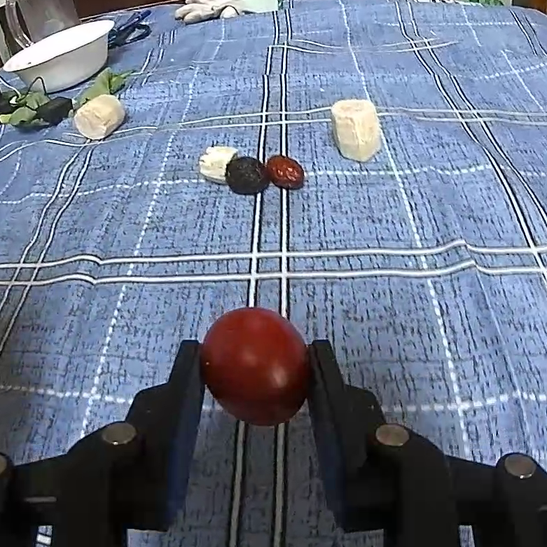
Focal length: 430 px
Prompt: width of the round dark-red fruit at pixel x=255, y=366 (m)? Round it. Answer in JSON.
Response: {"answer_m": 0.03}

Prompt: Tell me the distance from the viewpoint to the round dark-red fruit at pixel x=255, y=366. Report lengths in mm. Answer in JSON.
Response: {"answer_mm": 97}

